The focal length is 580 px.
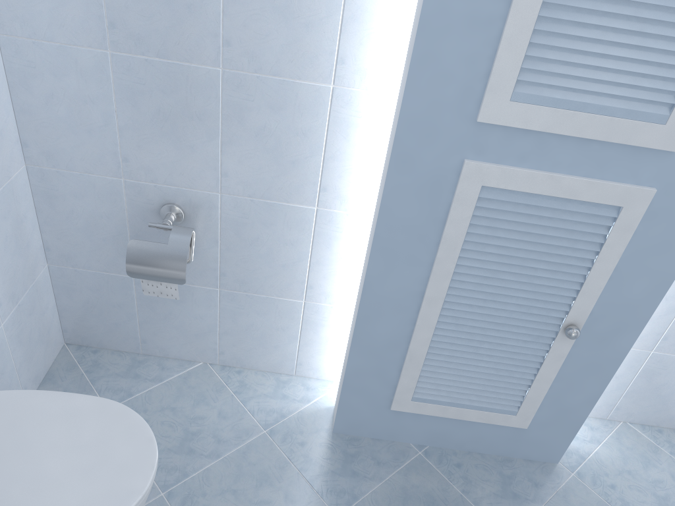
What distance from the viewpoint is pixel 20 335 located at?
161cm

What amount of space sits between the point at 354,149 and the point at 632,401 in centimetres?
127

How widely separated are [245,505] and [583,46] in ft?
4.43

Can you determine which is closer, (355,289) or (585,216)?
(585,216)

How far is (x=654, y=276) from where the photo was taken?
1339 millimetres

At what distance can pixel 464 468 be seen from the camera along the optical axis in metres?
1.74

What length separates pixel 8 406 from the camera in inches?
49.9

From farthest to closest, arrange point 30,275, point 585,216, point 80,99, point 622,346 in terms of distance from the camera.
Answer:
point 30,275
point 622,346
point 80,99
point 585,216

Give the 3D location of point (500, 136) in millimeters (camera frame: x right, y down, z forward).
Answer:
(323, -231, 1159)

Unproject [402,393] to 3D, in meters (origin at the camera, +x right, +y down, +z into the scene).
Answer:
(0.18, 0.39, 1.63)

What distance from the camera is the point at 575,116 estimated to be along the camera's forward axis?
1113 millimetres

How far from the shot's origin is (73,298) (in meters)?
1.79

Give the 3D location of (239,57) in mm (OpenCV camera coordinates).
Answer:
(-218, -434, 1299)

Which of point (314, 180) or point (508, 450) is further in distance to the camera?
point (508, 450)

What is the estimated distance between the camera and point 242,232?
5.22ft

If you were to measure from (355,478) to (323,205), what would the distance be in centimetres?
78

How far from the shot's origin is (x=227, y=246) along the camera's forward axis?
5.33 feet

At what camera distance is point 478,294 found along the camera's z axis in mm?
1403

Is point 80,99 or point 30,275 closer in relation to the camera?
point 80,99

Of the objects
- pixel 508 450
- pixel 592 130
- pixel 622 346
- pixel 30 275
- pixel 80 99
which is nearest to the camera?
pixel 592 130

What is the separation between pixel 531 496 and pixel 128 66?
1.58 metres

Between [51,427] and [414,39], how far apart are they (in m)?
1.08

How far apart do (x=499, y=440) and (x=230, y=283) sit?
3.03ft
